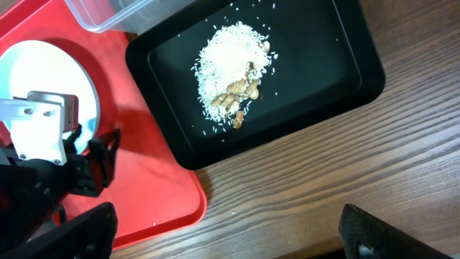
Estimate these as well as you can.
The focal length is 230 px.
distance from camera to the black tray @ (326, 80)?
approx. 29.2 cm
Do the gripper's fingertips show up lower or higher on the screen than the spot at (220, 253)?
higher
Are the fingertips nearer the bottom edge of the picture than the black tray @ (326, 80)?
yes
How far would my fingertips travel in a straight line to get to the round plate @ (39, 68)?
approx. 41.7 cm
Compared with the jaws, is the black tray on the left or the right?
right
